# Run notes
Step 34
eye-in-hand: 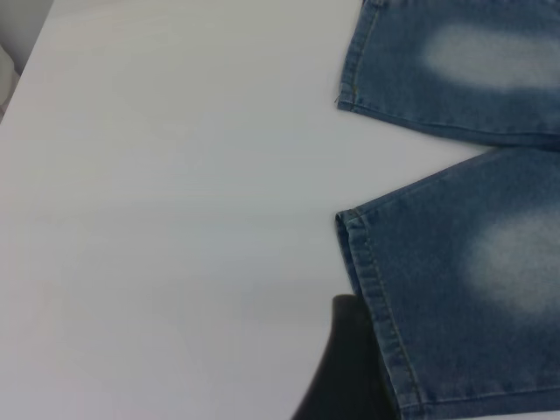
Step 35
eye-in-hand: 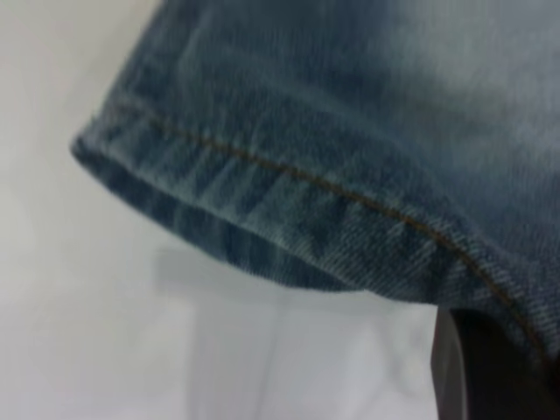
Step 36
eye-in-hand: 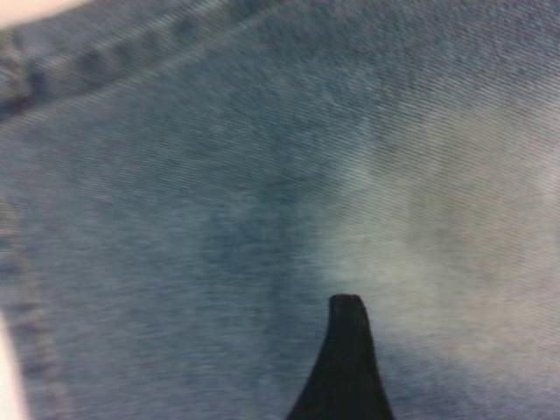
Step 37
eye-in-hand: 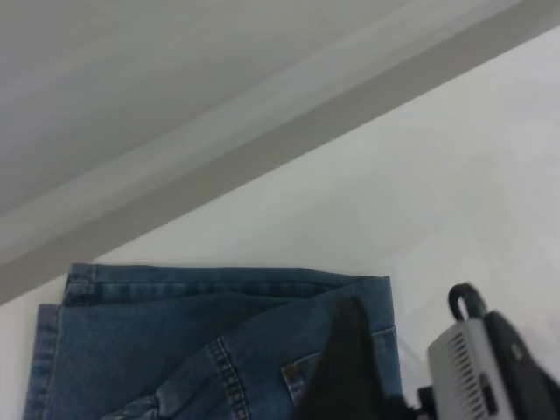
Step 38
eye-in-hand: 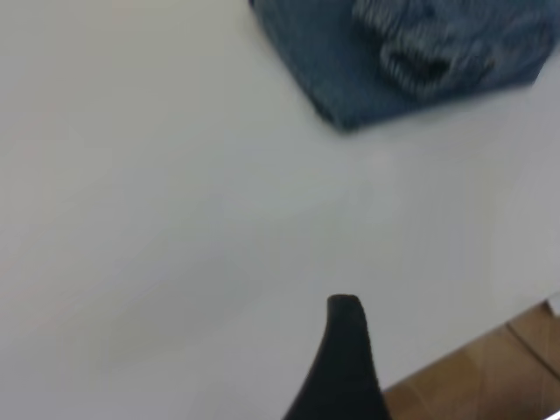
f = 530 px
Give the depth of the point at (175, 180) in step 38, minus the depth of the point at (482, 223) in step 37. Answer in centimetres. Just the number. -6.3
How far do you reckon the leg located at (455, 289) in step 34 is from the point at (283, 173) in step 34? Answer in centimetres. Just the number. 19.5
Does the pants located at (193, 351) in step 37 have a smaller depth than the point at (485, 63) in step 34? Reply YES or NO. YES
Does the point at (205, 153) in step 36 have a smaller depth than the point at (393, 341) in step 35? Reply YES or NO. YES
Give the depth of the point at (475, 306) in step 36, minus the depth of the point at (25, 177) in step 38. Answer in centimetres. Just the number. -22.8
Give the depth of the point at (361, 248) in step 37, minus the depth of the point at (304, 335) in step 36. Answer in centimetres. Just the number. 27.8
